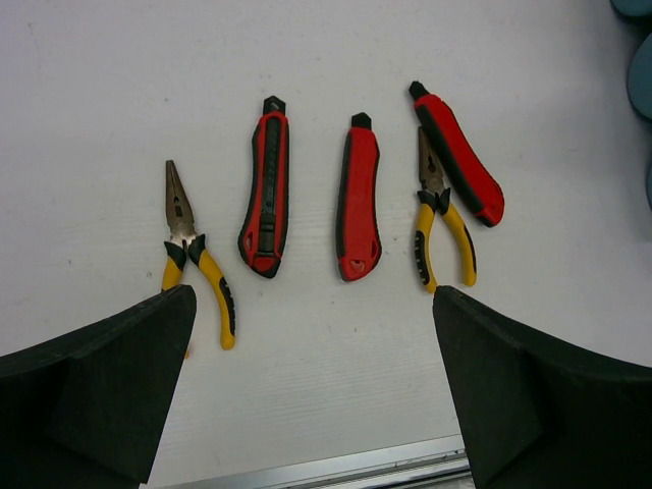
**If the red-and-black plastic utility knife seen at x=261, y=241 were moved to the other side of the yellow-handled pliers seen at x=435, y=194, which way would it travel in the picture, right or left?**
Right.

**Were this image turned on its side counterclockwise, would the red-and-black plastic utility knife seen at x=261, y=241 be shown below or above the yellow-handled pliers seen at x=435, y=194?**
Below.

